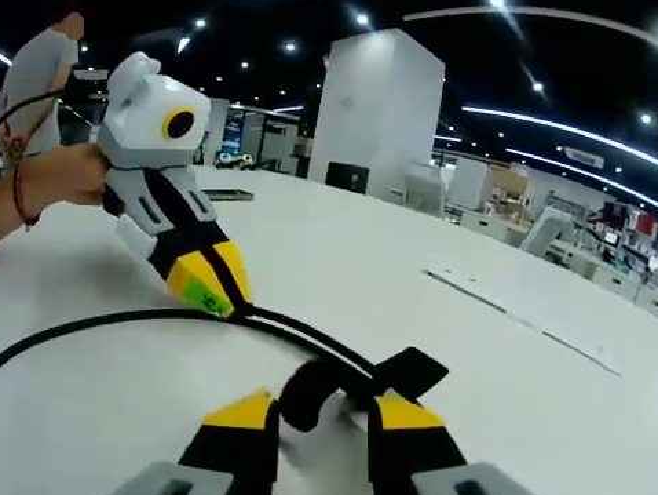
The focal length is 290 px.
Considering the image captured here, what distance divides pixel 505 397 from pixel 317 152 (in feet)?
11.026

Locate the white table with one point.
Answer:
(592, 446)

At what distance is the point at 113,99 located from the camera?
0.443ft

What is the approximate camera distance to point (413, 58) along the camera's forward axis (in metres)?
2.598

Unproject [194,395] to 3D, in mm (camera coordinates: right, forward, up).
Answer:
(-63, 114, -70)

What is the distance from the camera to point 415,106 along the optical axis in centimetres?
281.6

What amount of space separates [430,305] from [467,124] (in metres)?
5.780

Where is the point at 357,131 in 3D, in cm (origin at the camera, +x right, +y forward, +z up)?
(29.7, 283.6, 120.0)

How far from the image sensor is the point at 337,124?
302.5 cm

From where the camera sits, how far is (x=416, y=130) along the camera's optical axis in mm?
2918

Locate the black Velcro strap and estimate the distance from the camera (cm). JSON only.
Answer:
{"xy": [310, 388], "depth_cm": 11.4}

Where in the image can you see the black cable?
[40, 338]

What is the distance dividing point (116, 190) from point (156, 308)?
0.283 ft

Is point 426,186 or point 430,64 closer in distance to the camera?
point 426,186

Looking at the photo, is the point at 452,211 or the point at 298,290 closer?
the point at 298,290

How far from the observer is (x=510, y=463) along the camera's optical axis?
0.301 feet

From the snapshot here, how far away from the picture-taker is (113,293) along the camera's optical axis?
0.174 m

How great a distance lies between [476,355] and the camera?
18.9cm

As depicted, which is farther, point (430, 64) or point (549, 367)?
point (430, 64)

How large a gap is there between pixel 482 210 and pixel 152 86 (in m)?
2.422
